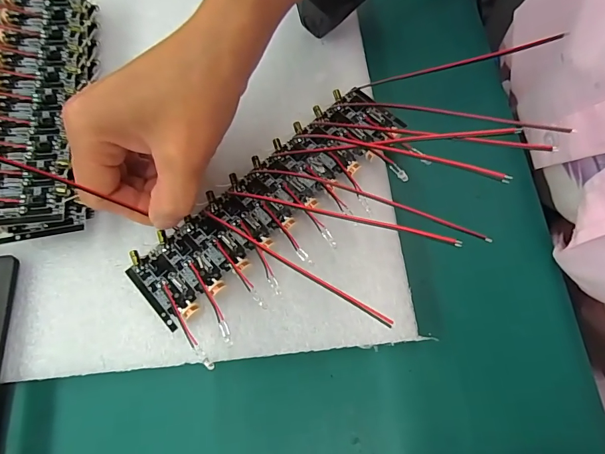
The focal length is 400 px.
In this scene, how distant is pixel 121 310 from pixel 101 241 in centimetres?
3.9

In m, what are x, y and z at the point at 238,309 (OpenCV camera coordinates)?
(-0.032, 0.041, 0.196)

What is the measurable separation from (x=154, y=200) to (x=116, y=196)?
19mm

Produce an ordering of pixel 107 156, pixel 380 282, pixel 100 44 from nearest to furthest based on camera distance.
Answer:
1. pixel 107 156
2. pixel 380 282
3. pixel 100 44

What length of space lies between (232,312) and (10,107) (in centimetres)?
16.6

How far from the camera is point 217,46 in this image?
162mm

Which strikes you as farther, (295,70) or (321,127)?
(295,70)

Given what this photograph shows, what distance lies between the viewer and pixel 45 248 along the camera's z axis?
211mm

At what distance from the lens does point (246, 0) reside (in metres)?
0.165

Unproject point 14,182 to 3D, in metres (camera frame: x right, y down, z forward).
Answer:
(-0.144, -0.022, 0.204)

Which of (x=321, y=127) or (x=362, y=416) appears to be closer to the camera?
(x=362, y=416)

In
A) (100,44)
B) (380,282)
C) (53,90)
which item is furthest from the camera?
(100,44)

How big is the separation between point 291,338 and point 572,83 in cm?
17.9

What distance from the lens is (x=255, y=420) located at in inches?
7.36

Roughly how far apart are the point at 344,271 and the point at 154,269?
0.095 meters

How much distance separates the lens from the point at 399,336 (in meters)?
0.188

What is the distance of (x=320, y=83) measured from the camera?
0.246 meters

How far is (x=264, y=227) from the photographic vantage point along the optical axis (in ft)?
0.676

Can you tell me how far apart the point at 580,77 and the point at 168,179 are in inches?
7.51

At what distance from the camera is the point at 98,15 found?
0.266m

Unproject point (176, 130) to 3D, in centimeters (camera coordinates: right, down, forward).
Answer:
(-5.1, -3.9, 16.2)

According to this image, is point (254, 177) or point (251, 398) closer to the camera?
point (251, 398)

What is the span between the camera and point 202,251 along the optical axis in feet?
0.668
